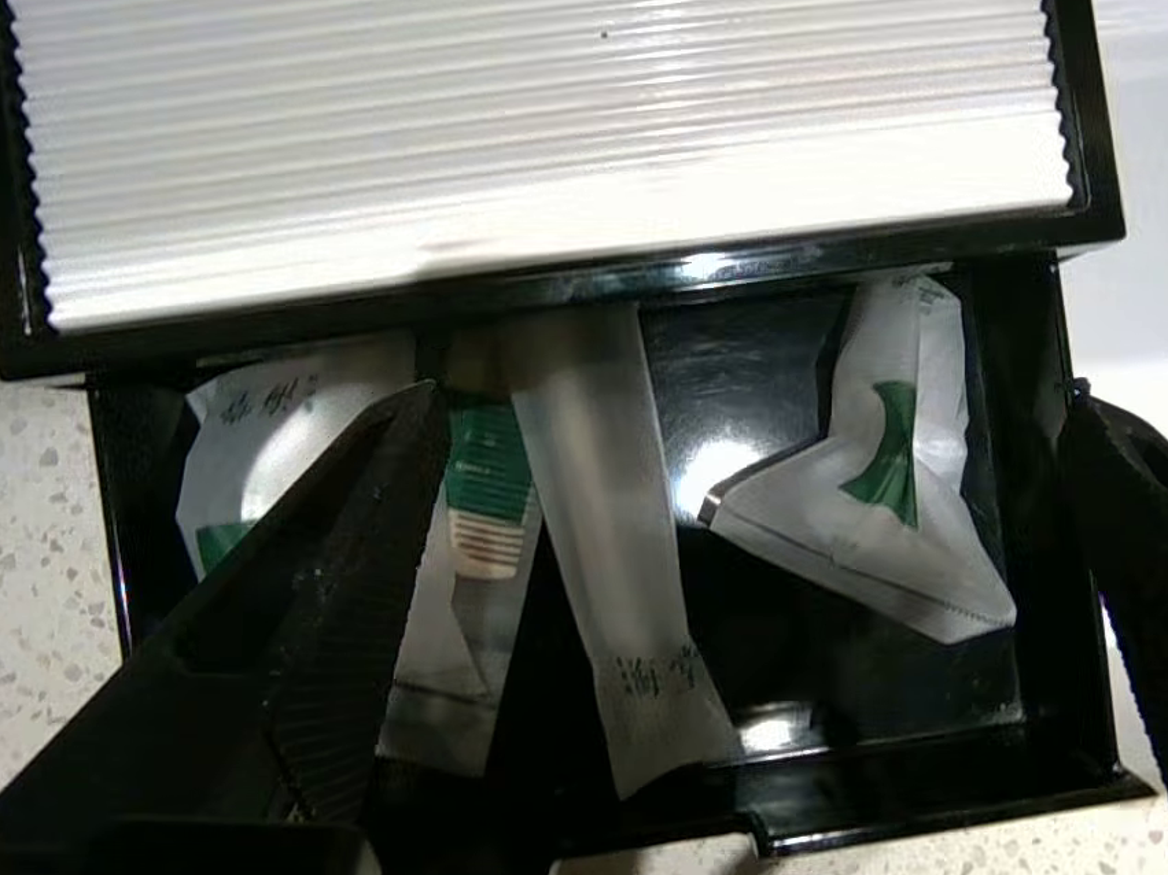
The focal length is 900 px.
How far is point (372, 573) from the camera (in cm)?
10.4
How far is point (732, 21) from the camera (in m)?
0.179
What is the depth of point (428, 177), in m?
0.174
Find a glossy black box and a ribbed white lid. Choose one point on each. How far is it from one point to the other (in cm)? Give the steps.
Glossy black box: pixel (1046, 532), depth ~ 20.8 cm
Ribbed white lid: pixel (545, 121), depth ~ 17.6 cm
Difference across the image ~ 14.0 cm
Depth difference = 20.8 - 17.6 = 3.2 cm
Distance = sqrt(difference across the image**2 + depth difference**2) = sqrt(14.0**2 + 3.2**2) = 14.4 cm
